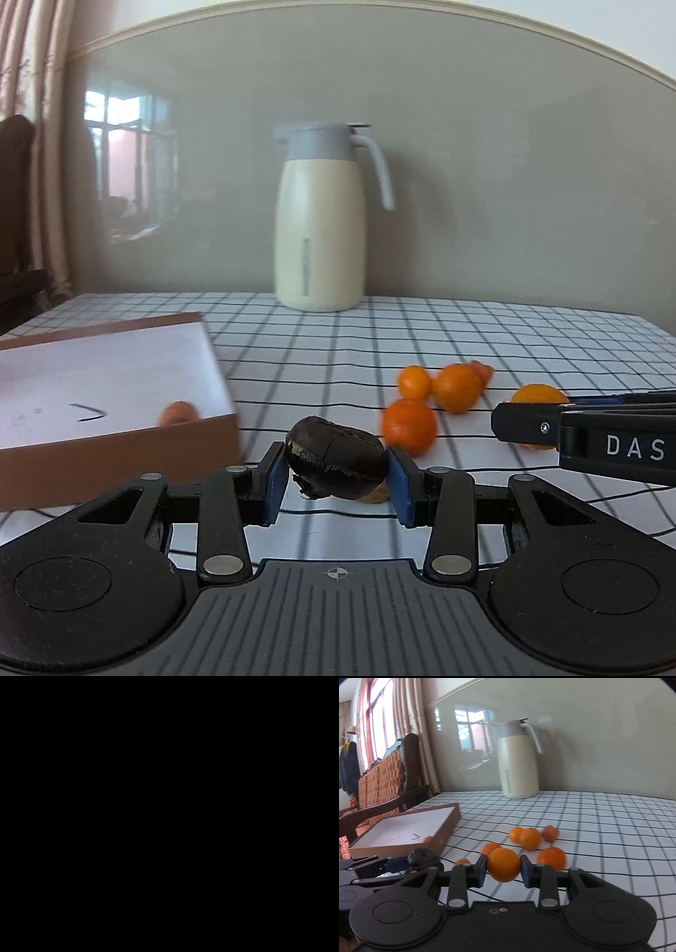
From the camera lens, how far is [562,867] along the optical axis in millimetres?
197

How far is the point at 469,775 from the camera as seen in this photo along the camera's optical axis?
2.492ft

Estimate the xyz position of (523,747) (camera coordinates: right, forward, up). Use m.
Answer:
(0.061, 0.466, 0.237)

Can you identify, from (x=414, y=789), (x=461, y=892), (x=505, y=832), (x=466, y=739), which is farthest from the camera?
(x=414, y=789)

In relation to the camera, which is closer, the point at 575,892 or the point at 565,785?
the point at 575,892

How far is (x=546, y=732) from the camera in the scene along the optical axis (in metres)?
0.509

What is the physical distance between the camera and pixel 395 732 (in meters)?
0.768

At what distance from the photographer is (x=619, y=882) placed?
6.44 inches

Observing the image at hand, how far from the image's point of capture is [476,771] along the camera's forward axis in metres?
0.729

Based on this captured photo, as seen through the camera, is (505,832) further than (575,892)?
Yes

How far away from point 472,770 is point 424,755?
0.342 m

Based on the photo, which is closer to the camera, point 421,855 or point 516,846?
point 421,855

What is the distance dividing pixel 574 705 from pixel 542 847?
518 mm

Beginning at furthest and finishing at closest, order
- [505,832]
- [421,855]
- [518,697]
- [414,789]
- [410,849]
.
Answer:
1. [414,789]
2. [518,697]
3. [505,832]
4. [410,849]
5. [421,855]

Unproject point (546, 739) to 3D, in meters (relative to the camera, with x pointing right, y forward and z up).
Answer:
(0.157, 0.524, 0.309)

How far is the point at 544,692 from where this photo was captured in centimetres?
43.2

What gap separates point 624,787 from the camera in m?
0.453

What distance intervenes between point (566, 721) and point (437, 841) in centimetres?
56.4

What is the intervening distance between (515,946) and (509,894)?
167 millimetres

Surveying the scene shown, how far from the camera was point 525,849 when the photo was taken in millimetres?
269

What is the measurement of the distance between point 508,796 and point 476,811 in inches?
5.05

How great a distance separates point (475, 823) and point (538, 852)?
0.679 feet

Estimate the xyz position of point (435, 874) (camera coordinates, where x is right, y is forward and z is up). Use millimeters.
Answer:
(-39, 81, -30)
